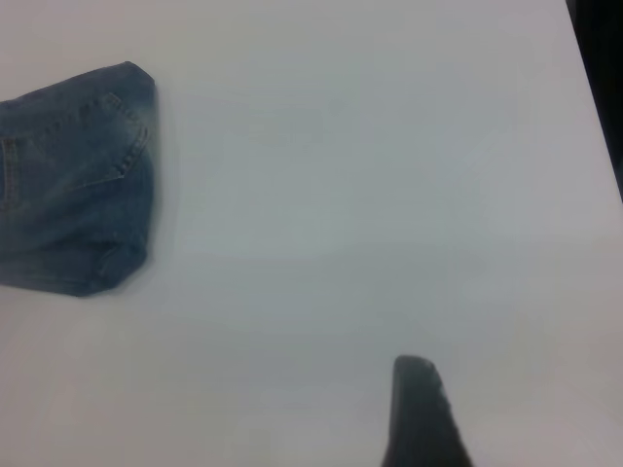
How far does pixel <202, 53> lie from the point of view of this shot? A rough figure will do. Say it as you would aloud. sixty-two centimetres
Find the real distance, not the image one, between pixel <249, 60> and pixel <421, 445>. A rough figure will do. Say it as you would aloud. fifty-six centimetres
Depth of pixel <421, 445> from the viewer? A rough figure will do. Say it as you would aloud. nine centimetres
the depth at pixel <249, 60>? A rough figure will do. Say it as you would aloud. sixty-one centimetres
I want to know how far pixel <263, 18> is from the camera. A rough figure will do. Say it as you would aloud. sixty-three centimetres
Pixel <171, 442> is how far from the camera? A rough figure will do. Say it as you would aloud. forty-two centimetres
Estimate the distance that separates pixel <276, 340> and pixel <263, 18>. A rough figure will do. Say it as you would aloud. thirty-six centimetres
